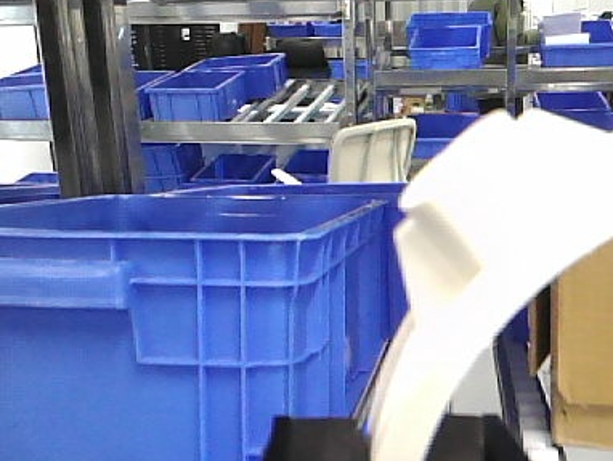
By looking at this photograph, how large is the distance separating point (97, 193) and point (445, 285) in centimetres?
104.4

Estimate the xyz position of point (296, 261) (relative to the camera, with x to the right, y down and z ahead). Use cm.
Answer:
(-0.6, 1.8, 47.1)

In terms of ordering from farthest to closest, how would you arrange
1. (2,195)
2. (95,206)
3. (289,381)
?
(2,195) → (95,206) → (289,381)

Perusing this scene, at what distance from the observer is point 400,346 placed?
10.9cm

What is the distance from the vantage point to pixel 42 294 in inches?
19.10

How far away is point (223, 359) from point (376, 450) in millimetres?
389

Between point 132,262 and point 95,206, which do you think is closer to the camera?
point 132,262

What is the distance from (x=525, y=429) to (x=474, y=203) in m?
0.546

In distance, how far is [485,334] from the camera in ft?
0.317

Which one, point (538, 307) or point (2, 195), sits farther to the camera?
point (2, 195)

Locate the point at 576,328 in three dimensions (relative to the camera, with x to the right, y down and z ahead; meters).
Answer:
(0.191, 0.070, 0.548)

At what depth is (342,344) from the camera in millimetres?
582

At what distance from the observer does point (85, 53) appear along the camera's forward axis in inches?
41.93

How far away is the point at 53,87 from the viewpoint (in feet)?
3.499

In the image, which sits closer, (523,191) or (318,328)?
(523,191)

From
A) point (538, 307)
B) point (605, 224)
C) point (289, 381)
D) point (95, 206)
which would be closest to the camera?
point (605, 224)

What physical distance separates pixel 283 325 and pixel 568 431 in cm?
24.5

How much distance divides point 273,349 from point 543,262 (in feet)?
1.285

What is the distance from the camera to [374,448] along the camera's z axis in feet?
0.330

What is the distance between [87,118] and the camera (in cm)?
108.3

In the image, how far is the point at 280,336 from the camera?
0.475m

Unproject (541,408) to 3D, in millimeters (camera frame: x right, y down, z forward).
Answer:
(191, 145, 630)

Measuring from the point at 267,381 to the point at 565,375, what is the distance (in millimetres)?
221
